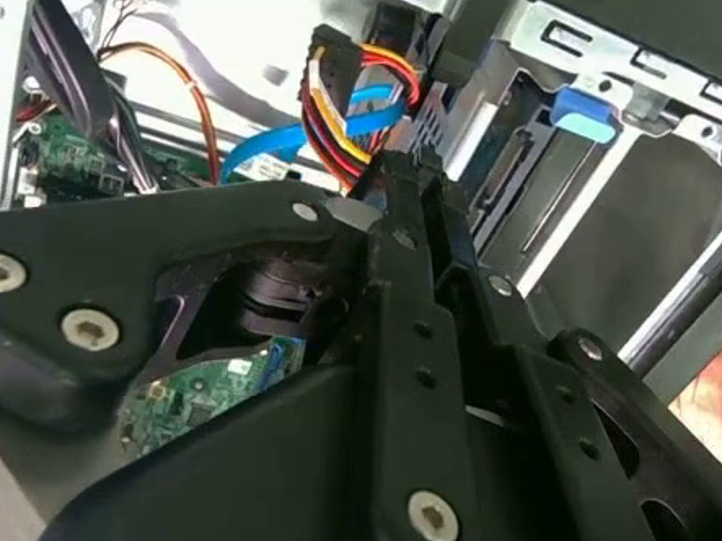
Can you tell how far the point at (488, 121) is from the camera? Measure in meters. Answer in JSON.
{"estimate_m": 0.181}

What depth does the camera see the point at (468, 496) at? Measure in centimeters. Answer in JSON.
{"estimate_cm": 6.9}

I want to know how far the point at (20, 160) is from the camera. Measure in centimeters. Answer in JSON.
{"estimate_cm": 31.4}

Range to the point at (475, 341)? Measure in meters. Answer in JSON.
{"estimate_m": 0.114}

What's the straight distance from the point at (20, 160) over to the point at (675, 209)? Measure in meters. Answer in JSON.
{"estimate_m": 0.294}

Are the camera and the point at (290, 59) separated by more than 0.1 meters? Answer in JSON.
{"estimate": true}

